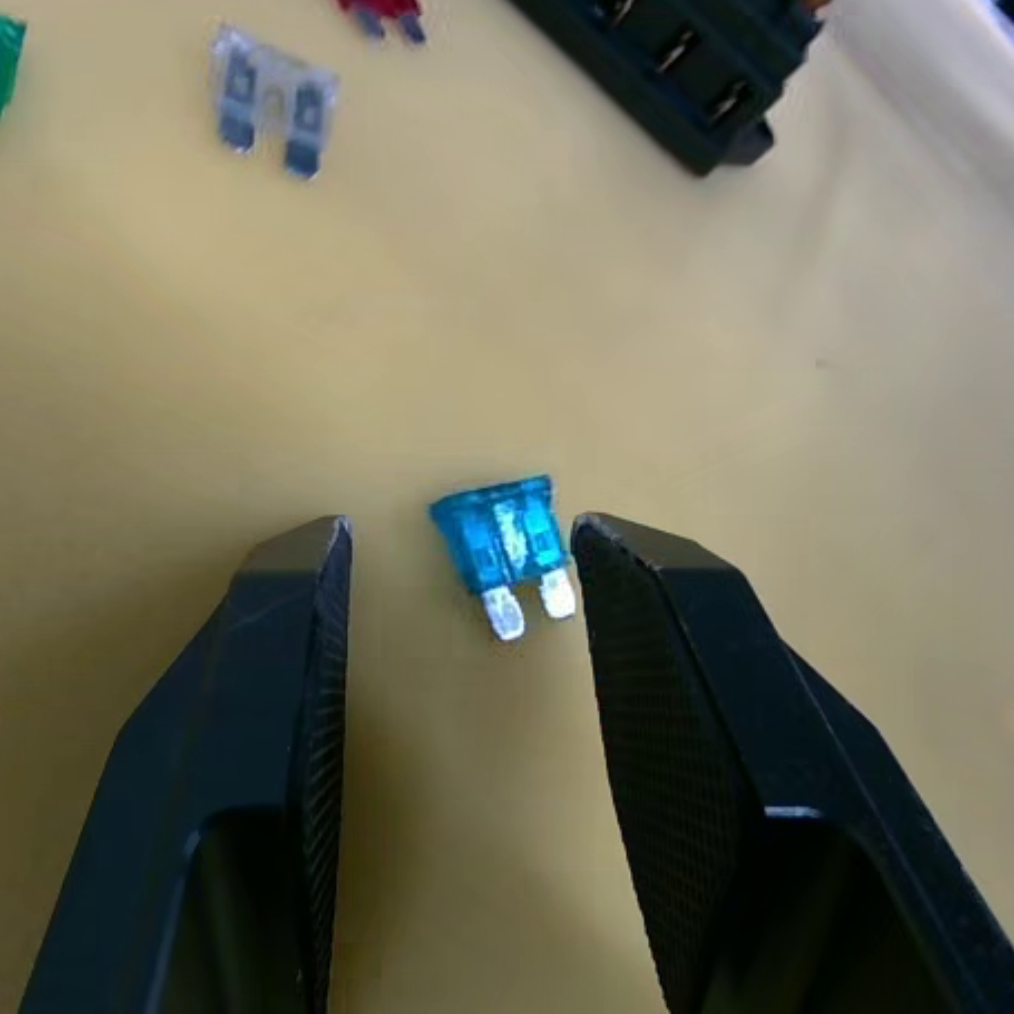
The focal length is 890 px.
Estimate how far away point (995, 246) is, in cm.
28.1
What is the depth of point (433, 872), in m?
0.090
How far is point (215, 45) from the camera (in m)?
0.131
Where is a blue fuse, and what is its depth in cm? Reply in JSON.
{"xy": [502, 533], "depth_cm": 11.2}
